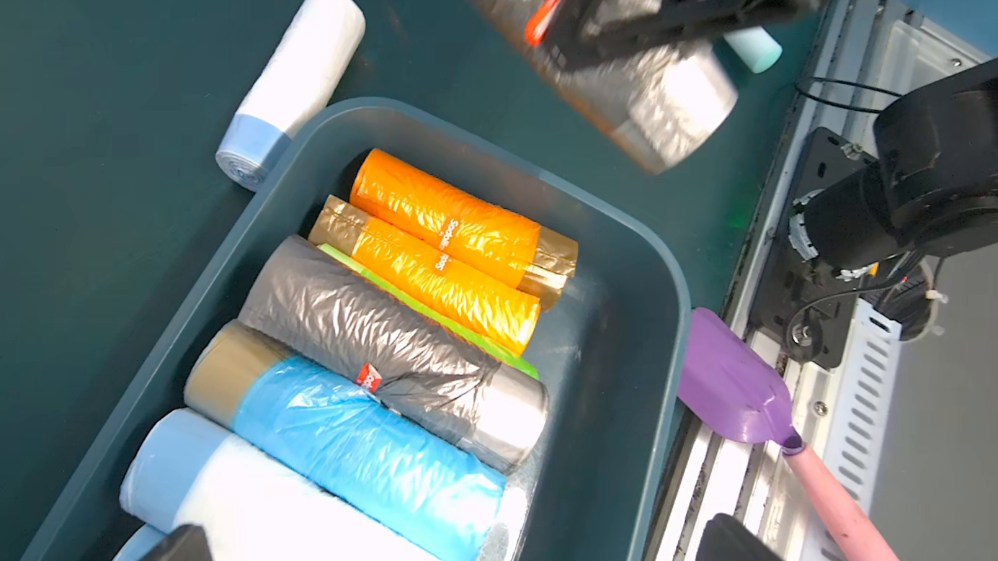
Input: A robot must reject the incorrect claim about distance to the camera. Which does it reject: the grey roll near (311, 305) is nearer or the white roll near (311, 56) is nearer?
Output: the white roll is nearer
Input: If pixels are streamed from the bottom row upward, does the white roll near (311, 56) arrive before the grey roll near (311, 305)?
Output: no
